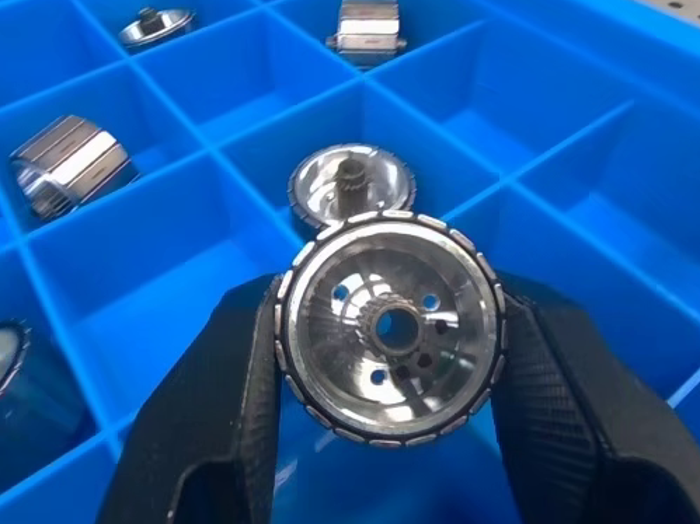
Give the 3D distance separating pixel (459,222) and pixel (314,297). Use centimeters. 4.7
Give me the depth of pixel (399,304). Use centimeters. 9.4
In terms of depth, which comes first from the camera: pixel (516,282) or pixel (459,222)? pixel (516,282)
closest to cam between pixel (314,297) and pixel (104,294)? pixel (314,297)
